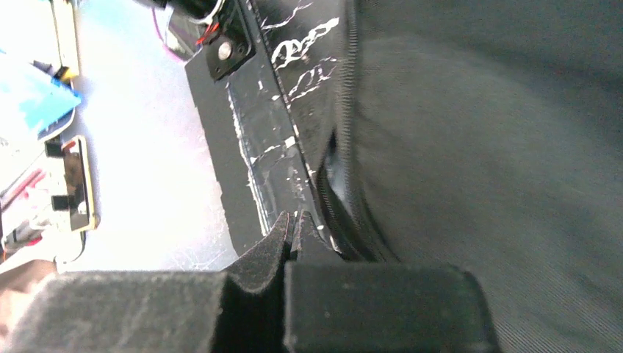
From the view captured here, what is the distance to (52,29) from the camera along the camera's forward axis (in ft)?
2.057

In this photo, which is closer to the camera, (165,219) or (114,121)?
(165,219)

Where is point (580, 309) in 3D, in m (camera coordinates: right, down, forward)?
(0.118, 0.057, 0.139)

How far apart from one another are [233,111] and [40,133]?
575 mm

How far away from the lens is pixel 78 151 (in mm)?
578

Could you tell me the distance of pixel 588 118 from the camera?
0.141m

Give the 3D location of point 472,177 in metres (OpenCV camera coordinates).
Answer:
(0.080, -0.001, 0.159)

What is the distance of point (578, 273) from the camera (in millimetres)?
139

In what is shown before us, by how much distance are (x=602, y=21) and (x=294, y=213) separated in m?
0.260

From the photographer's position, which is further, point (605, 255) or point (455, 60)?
point (455, 60)

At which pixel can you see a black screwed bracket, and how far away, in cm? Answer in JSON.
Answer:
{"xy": [224, 50], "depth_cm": 37.9}

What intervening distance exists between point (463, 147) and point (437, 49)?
53mm

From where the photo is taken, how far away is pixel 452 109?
0.530 feet

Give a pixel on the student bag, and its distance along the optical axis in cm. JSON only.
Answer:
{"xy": [499, 146], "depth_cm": 15.2}

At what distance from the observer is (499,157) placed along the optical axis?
152 mm

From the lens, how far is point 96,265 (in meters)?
0.535

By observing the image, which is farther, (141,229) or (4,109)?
(4,109)

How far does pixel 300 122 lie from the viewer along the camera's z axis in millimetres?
325

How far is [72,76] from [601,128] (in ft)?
2.534
